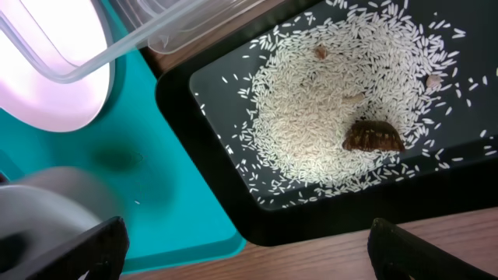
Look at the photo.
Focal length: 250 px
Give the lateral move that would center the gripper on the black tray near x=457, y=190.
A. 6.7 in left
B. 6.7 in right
B
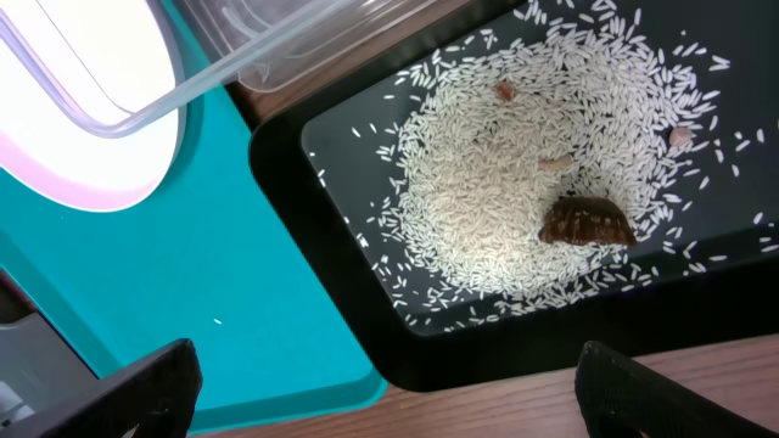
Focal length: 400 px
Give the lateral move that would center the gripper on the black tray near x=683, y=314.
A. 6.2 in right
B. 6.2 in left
A
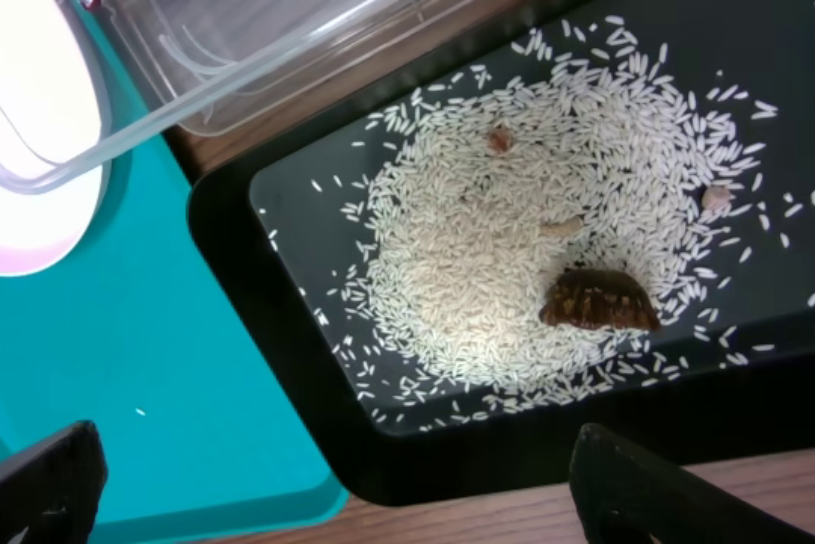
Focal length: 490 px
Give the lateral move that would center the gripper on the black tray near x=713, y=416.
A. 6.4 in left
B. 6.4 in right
B
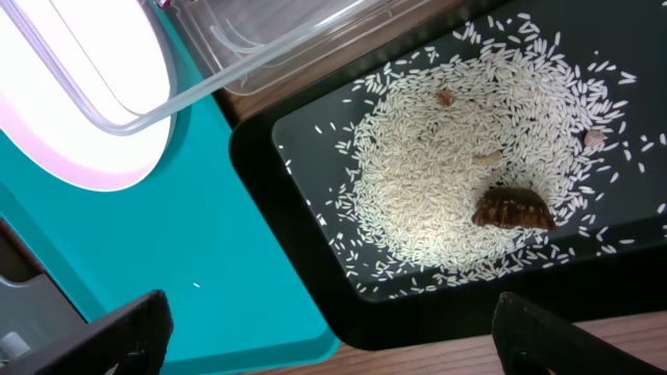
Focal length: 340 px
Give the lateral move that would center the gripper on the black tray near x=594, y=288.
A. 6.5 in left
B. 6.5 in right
B
